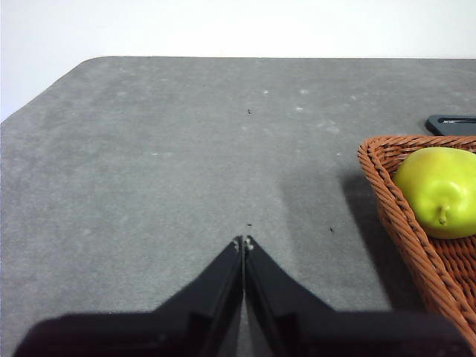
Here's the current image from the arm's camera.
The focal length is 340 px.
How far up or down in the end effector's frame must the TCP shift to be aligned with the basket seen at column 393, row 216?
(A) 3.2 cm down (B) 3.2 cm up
A
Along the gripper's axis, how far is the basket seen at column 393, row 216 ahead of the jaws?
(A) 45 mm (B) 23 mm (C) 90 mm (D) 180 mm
C
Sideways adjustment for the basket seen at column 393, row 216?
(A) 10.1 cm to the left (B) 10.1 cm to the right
B
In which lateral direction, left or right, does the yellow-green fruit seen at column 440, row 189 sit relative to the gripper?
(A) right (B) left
A
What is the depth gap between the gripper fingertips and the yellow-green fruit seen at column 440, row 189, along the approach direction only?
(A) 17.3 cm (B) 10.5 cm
B
